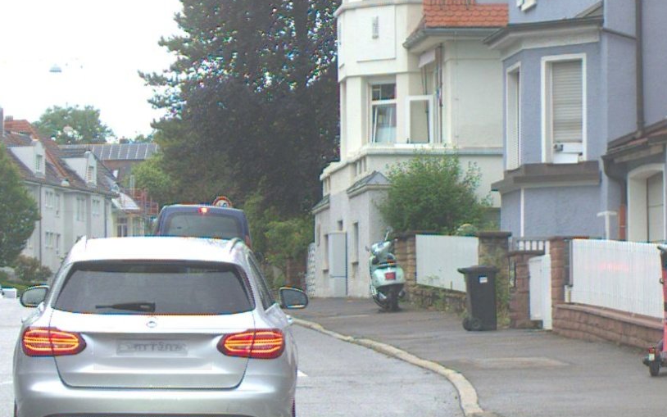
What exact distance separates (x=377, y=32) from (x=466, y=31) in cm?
451

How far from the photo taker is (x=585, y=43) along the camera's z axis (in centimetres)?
4433

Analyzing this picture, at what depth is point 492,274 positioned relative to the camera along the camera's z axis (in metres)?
39.5

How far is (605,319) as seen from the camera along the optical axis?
3498 centimetres

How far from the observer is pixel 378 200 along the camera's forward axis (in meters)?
59.8

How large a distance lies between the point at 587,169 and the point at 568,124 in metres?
0.83

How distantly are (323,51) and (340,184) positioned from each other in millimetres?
3542

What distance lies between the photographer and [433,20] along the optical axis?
60779 millimetres

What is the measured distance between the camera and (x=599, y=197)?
43.9 meters

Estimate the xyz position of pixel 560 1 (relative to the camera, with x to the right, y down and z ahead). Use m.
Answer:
(3.99, -3.62, 49.70)

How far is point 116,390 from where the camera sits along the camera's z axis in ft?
53.6

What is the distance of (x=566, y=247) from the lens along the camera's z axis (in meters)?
39.6

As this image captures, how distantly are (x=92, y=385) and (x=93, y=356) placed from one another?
0.17m

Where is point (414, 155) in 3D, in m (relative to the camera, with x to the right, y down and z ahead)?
(1.66, -1.08, 57.79)

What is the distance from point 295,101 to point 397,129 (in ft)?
29.2

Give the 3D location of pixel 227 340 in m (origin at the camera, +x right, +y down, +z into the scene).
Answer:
(-0.62, 0.77, 16.38)

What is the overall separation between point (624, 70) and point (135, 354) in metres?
28.1

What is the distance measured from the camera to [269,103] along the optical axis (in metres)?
69.7
